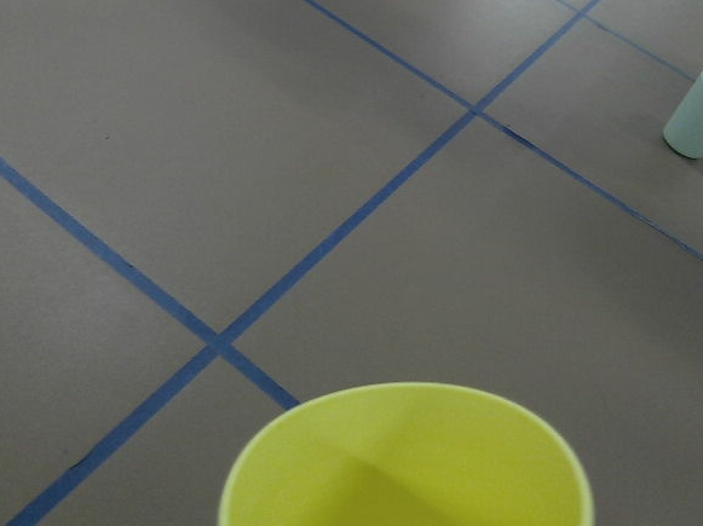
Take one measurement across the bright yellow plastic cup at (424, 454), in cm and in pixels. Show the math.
Physical size ≈ 9.5 cm
Edge pixels: (241, 454), (574, 454)
Size in the image = 574 - 241 = 333 px
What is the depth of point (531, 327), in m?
0.443
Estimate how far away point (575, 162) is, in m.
0.607
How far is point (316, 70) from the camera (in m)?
0.575
